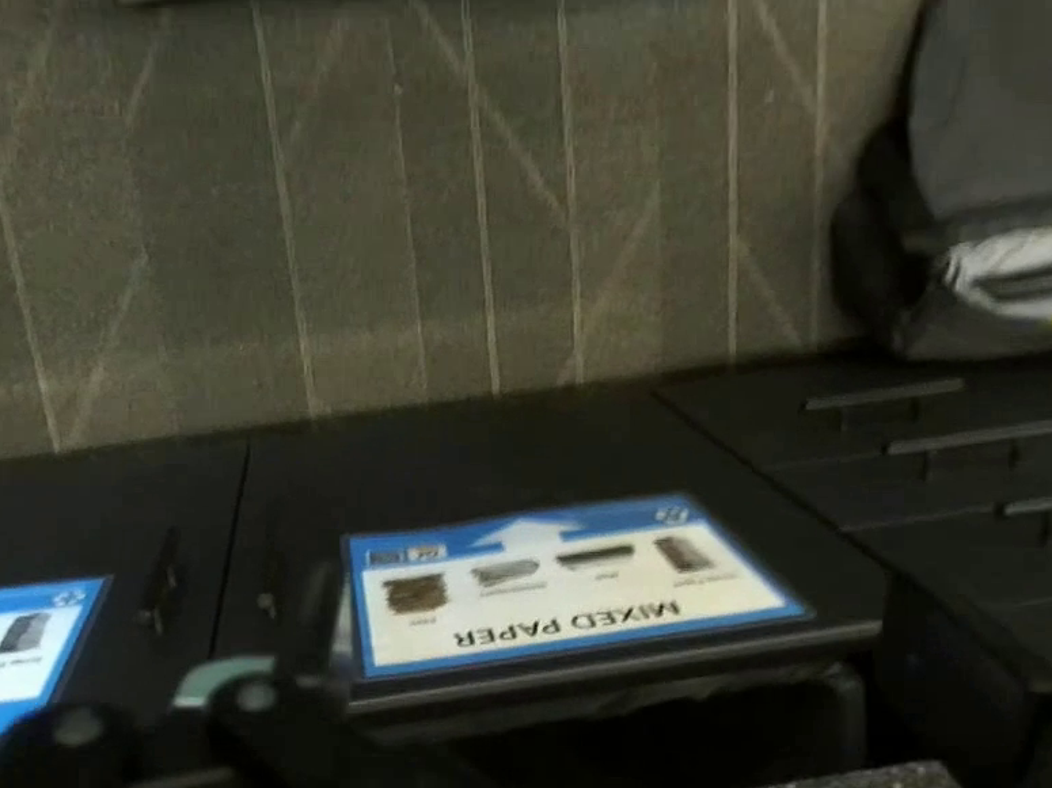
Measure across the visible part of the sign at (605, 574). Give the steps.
Physical span ≈ 28.0 cm
Edge pixels: (356, 608), (746, 556)
Span in the image = √((746 - 356)² + (608 - 556)²) = 393 px
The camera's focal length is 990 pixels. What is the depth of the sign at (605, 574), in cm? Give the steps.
Distance from the camera = focal length × physical span / span in the image = 990 × 28.0 / 393 = 70.5 cm
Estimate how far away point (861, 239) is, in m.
1.159
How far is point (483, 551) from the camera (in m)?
0.764
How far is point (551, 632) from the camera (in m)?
0.636
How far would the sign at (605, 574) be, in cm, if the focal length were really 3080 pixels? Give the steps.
Distance from the camera = focal length × physical span / span in the image = 3080 × 28.0 / 393 = 219.4 cm
